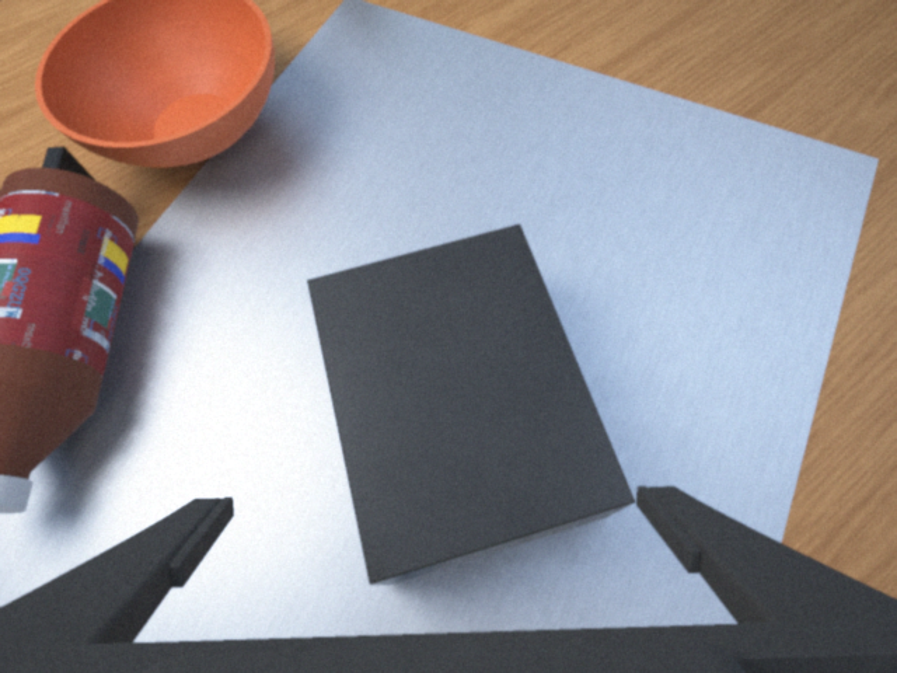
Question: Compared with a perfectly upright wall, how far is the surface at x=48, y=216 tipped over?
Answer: 65 deg

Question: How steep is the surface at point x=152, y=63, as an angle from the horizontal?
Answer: 46 deg

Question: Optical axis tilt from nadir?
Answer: 24 deg

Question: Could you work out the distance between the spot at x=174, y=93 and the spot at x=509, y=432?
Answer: 13.5 inches

